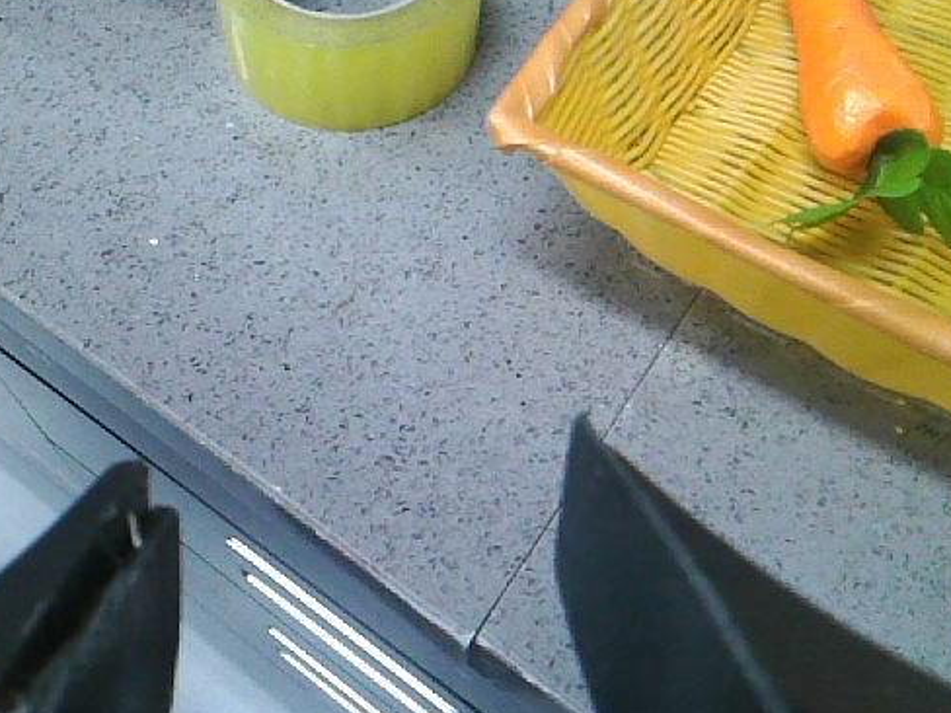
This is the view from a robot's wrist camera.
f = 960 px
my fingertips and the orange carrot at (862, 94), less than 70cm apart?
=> yes
